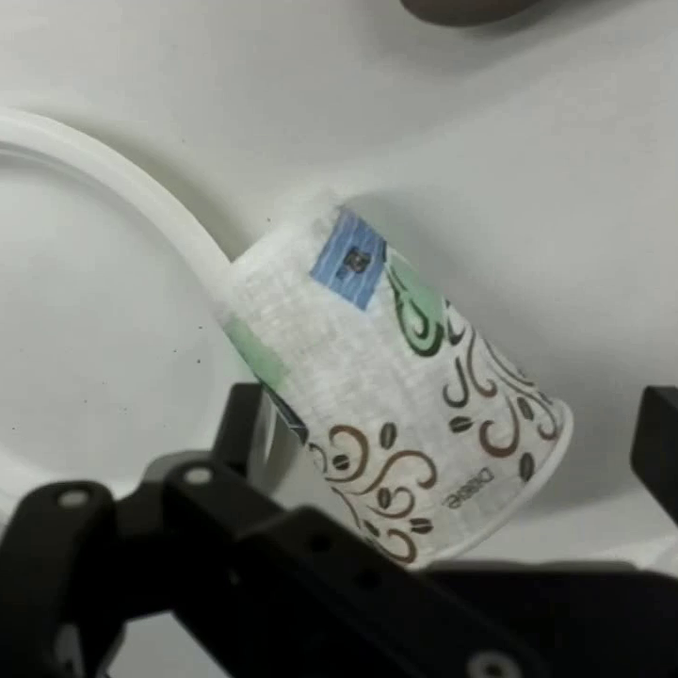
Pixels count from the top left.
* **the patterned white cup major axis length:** 0.114 metres
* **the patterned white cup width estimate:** 0.067 metres
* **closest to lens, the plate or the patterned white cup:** the patterned white cup
